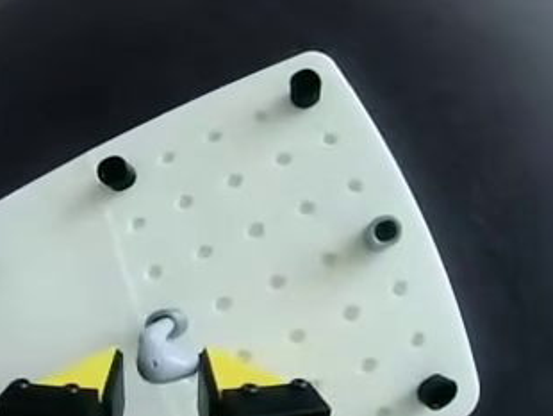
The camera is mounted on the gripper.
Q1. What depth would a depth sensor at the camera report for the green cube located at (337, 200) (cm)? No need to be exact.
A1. Not found.

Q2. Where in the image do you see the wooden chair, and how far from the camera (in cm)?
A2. Not found.

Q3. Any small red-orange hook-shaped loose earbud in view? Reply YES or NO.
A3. NO.

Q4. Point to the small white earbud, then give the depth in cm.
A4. (163, 345), 10 cm

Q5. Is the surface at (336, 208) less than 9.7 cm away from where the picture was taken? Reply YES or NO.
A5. NO.

